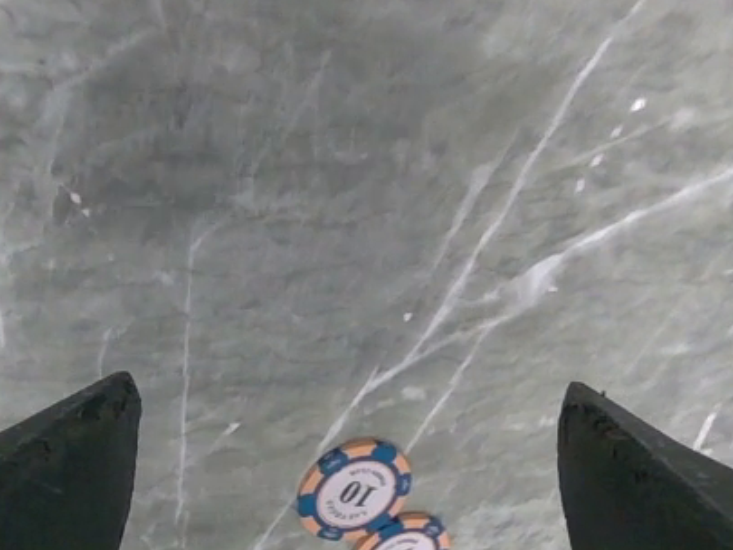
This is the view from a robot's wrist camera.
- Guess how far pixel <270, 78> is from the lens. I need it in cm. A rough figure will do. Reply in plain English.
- The range from the camera to pixel <270, 78> is 19 cm.
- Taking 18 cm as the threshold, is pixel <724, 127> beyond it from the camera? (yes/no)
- yes
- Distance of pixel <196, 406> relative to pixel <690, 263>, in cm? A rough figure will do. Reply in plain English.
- The actual distance between pixel <690, 263> and pixel <196, 406> is close to 18 cm.
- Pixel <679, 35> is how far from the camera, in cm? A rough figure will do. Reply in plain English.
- The distance between the lens and pixel <679, 35> is 23 cm.
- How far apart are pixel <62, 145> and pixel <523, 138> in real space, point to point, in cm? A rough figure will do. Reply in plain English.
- Going straight from pixel <62, 145> to pixel <523, 138> covers 13 cm.
